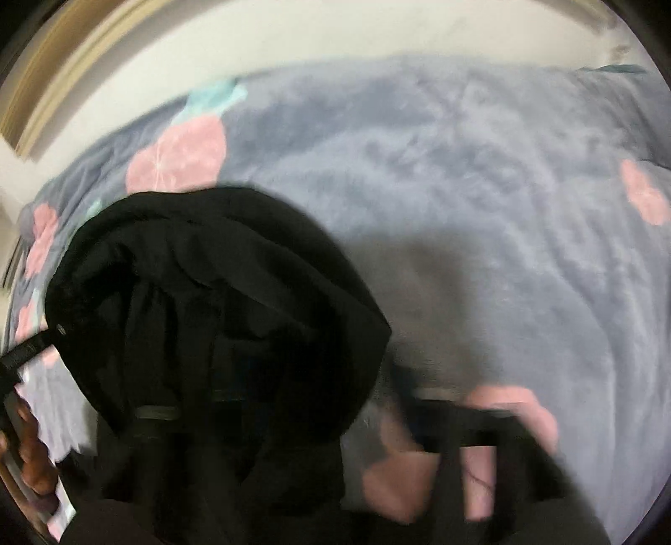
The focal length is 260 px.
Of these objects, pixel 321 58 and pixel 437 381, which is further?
pixel 321 58

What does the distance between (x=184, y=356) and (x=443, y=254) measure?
190mm

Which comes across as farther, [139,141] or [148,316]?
[139,141]

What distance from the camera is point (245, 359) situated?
0.456ft

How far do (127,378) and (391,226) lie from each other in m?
0.23

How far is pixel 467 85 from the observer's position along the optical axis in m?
0.21

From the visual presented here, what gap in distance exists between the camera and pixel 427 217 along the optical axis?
177mm

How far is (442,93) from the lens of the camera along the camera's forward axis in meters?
0.21

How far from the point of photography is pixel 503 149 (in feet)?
0.60

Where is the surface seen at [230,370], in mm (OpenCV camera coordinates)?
(-63, 55, 139)

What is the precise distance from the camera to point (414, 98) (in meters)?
0.21

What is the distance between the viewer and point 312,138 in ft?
0.74

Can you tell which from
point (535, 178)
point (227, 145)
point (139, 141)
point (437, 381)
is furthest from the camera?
point (139, 141)

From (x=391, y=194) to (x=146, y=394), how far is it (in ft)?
0.78

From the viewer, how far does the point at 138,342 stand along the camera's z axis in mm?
148

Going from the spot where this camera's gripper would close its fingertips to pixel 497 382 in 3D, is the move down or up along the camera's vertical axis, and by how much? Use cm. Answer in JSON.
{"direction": "down", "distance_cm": 2.9}

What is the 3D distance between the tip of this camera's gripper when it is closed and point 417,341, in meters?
0.05

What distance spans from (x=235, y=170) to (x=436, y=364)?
250 millimetres

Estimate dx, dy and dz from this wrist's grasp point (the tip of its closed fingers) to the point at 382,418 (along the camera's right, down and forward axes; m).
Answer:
(0.027, 0.046, 0.006)

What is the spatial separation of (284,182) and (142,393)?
0.21 metres

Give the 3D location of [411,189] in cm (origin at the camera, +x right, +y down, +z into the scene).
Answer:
(6.0, -7.0, 18.7)

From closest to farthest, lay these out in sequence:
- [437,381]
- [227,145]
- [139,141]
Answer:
[437,381] → [227,145] → [139,141]

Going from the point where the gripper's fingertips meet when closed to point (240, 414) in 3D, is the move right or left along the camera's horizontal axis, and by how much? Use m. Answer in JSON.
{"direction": "left", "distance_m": 0.057}

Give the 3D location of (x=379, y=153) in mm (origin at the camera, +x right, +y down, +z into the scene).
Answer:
(39, -109, 204)

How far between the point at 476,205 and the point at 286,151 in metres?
0.18

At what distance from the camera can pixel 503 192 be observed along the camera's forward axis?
0.17m

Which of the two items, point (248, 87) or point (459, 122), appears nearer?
point (459, 122)
